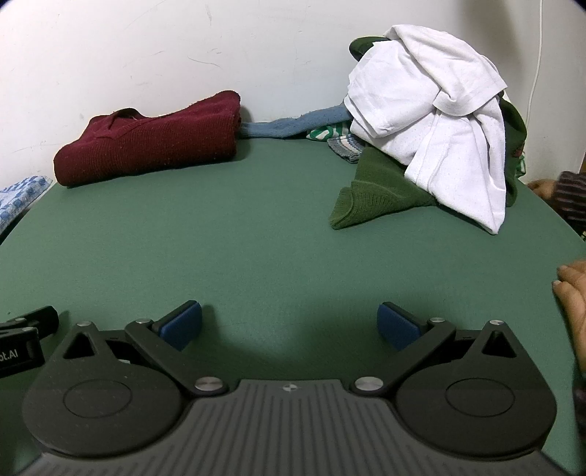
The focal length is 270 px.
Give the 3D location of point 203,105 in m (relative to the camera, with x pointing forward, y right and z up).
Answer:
(0.385, -0.142, 0.215)

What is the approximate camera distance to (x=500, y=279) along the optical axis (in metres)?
0.18

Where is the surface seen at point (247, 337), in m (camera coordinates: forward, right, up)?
(0.153, -0.026, -0.057)

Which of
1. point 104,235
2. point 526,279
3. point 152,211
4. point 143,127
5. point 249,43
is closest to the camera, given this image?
point 526,279

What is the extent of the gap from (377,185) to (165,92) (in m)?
0.45

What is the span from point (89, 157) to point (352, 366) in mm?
398

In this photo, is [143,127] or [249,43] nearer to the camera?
[143,127]

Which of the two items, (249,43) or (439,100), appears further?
(249,43)

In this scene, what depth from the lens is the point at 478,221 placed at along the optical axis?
0.751ft

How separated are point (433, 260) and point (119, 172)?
39.2cm

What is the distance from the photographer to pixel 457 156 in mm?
248

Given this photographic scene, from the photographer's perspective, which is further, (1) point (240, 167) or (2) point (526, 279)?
(1) point (240, 167)

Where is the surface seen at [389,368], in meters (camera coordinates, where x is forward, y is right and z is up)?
(0.065, 0.027, -0.035)

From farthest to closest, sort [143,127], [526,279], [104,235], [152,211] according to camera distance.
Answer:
[143,127] → [152,211] → [104,235] → [526,279]

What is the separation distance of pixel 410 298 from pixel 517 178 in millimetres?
381

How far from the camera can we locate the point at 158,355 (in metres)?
0.07

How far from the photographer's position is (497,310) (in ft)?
0.52

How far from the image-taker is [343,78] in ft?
1.55

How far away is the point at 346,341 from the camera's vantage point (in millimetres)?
151

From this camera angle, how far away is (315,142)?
1.335 feet

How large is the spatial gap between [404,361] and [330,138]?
1.262 feet

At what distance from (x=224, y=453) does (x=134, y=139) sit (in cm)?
36.9

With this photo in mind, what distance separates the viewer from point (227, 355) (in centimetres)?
14.3
